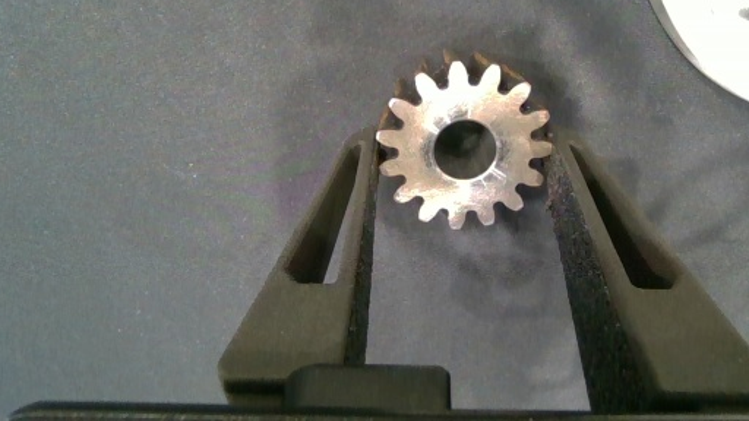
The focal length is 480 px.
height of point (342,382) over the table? About 8.4 centimeters.
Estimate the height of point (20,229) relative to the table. About 0.0 centimeters.
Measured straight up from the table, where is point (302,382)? About 8.3 centimeters.
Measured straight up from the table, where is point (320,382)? About 8.4 centimeters.
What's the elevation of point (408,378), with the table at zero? About 8.4 centimeters.
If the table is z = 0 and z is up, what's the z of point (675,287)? About 6.8 centimeters.
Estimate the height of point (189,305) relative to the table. About 0.0 centimeters.
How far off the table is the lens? About 13.0 centimeters.
